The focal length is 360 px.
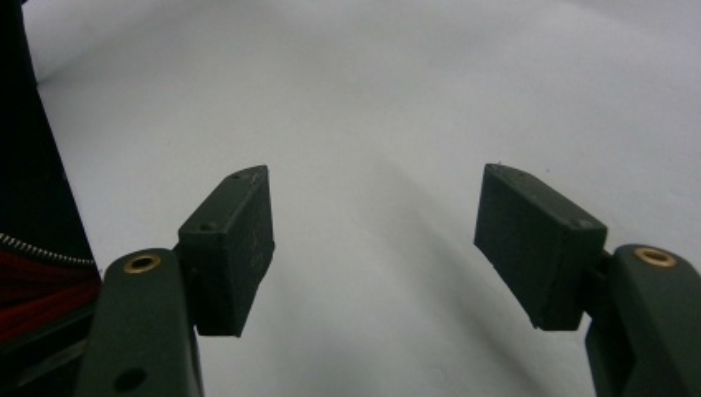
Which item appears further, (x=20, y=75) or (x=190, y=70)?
(x=20, y=75)

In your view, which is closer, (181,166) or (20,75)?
(181,166)

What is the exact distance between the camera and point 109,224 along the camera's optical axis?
0.206m

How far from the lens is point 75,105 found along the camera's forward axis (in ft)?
0.912

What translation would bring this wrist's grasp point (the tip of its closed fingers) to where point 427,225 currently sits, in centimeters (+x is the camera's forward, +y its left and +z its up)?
(3.7, -2.3, -0.5)

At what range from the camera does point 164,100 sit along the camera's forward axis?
0.245 m

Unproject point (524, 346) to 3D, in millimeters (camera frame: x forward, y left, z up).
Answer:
(119, -58, -49)

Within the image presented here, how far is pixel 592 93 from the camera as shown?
15.3 centimetres

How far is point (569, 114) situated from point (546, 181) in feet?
0.111

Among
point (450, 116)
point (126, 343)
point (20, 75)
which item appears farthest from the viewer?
point (20, 75)

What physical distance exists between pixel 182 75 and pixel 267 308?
0.185 m

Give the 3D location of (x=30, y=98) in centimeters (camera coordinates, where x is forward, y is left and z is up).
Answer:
(31.3, 28.0, 8.7)

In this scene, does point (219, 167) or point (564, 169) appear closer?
point (564, 169)

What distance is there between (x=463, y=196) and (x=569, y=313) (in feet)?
0.252

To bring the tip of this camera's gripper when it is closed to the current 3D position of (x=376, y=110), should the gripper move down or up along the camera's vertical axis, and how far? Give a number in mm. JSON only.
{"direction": "up", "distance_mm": 52}

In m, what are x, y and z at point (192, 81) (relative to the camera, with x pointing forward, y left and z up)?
(0.244, 0.107, 0.079)

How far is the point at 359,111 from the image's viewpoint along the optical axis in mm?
188

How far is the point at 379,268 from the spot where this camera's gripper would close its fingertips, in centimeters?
4.1

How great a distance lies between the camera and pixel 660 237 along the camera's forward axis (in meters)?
0.121

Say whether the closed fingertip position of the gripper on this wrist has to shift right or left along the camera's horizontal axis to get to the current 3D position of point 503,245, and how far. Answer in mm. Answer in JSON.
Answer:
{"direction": "right", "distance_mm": 31}

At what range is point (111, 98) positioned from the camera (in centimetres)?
26.6

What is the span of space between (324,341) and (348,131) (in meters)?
0.101

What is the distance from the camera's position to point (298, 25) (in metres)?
0.238

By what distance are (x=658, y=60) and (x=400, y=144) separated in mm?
113

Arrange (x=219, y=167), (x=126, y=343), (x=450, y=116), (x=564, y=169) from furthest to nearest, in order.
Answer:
(x=219, y=167) > (x=450, y=116) > (x=564, y=169) > (x=126, y=343)

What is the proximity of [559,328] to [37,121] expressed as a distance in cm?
39.6

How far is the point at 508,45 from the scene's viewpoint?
178 mm
